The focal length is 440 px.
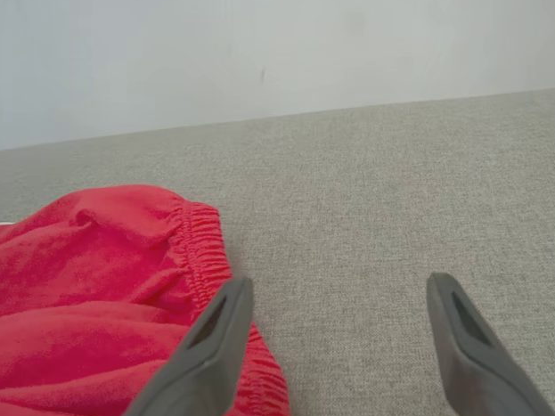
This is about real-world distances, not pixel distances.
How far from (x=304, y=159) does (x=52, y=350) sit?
20.1 centimetres

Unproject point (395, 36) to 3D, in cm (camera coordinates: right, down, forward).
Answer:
(14.7, -20.9, 55.5)

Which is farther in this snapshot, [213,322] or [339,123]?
[339,123]

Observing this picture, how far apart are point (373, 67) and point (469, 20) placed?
0.410 ft

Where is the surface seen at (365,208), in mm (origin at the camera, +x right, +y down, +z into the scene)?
(50, -1, 248)

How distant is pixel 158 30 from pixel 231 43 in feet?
0.30

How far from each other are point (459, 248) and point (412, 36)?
1.384ft

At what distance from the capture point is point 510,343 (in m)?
0.15

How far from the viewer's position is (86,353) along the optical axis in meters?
0.17

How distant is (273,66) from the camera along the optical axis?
603 mm

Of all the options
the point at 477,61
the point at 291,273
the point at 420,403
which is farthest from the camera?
the point at 477,61

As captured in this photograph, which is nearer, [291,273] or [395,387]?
[395,387]

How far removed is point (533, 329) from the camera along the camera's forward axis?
0.513ft

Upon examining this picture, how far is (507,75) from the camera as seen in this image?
21.42 inches

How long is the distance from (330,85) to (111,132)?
319mm

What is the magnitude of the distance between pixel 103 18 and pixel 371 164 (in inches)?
18.41

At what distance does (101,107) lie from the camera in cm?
67.5

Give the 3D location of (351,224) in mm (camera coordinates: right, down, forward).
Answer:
(40, 8, 237)

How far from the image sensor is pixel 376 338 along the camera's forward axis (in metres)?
0.17

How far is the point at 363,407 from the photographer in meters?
0.15

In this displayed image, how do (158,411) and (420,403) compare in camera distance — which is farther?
(420,403)

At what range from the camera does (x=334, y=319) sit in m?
0.18

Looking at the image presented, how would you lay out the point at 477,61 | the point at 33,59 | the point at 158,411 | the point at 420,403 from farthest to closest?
the point at 33,59
the point at 477,61
the point at 420,403
the point at 158,411
